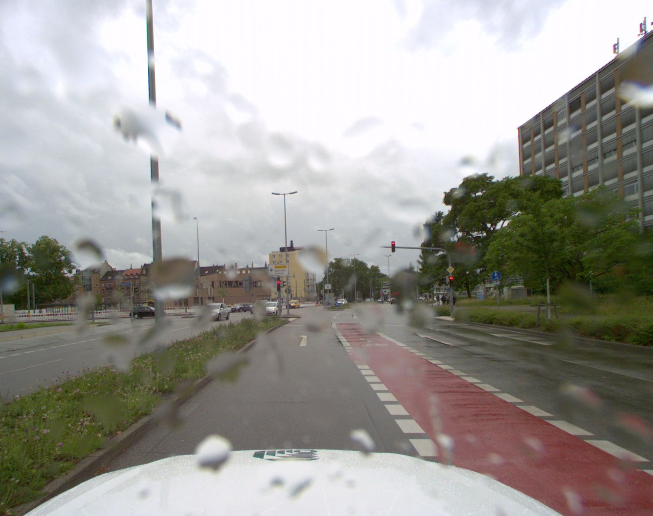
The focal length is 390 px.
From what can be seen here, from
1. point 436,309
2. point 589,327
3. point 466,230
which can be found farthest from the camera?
point 466,230

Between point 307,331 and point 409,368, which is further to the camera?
point 307,331

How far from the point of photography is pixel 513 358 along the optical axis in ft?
33.3

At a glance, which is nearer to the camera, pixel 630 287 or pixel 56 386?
pixel 56 386

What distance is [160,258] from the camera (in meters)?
7.88

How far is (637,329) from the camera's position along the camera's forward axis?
485 inches

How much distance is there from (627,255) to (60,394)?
31827 mm

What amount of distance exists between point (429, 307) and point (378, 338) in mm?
25747

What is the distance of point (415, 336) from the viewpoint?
1638 centimetres

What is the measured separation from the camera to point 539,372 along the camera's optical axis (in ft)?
27.4

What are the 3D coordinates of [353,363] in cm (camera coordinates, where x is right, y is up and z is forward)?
(59, -253, 934)

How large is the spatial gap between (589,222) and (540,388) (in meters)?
24.7

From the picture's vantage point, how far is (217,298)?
75.8 metres

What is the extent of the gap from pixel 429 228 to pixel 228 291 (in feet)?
121

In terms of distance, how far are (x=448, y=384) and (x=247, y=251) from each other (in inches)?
1017

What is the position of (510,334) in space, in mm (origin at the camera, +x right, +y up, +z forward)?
(7335, -3150, 16669)

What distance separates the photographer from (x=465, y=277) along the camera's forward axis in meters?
61.4

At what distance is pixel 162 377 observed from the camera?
20.2 ft

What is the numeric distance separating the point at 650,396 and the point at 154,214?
9.18 meters

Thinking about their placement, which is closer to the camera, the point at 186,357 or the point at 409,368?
the point at 186,357

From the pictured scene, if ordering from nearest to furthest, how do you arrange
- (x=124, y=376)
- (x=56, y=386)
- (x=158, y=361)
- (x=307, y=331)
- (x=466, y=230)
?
1. (x=56, y=386)
2. (x=124, y=376)
3. (x=158, y=361)
4. (x=307, y=331)
5. (x=466, y=230)

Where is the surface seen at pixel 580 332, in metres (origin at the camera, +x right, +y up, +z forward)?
(8.85, -2.66, 14.80)

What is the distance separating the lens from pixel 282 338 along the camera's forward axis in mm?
15279
